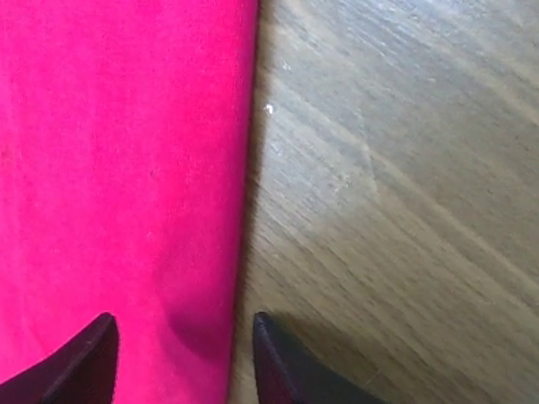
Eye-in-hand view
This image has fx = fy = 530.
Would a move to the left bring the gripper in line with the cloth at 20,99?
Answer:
yes
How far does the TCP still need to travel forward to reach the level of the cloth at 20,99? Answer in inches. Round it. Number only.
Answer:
3
